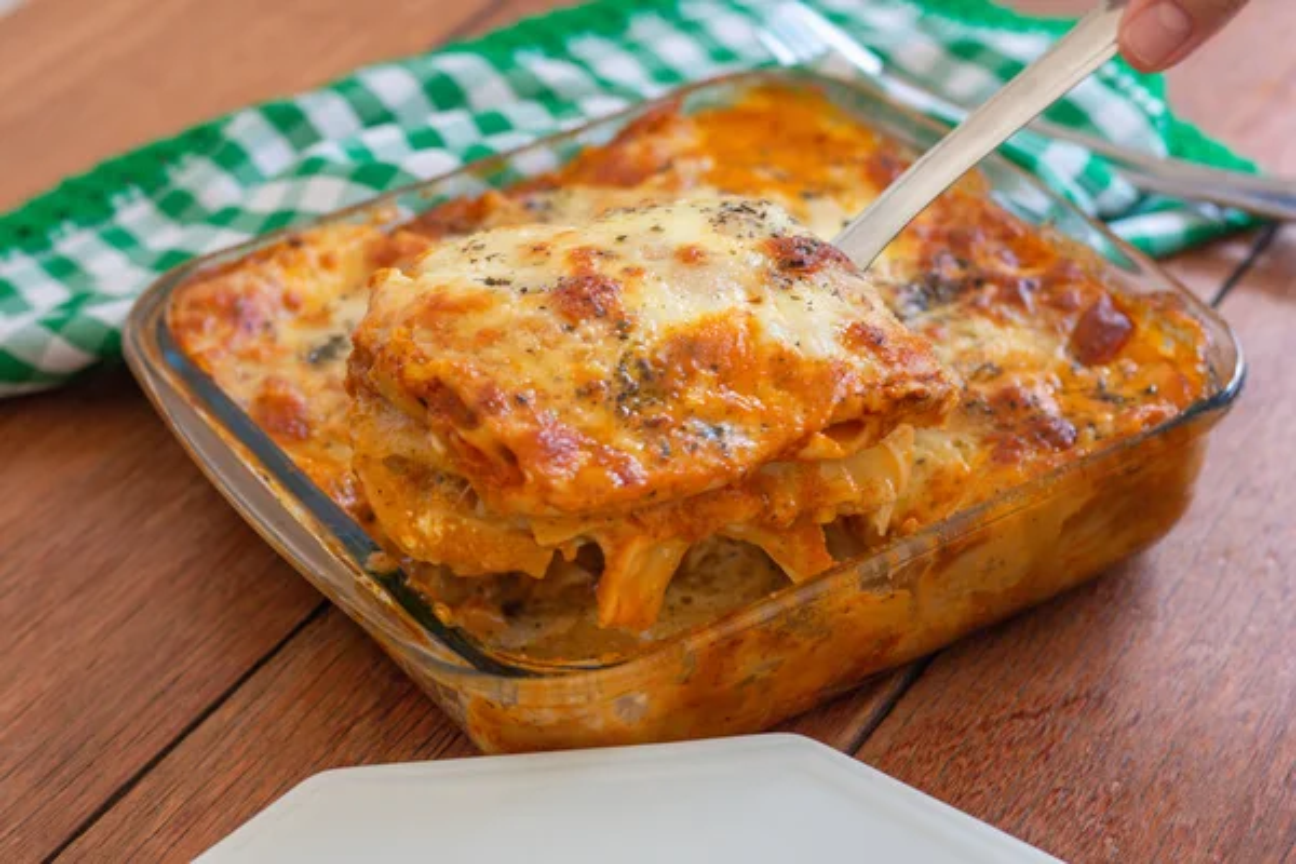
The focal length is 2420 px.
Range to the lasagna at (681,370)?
52.7 cm
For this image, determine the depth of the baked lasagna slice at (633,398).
52.2 cm
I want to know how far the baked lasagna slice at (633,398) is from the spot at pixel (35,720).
17.1 cm
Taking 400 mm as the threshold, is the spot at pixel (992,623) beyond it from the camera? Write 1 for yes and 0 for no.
1
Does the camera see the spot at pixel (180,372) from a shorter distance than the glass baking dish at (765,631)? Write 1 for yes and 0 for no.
0
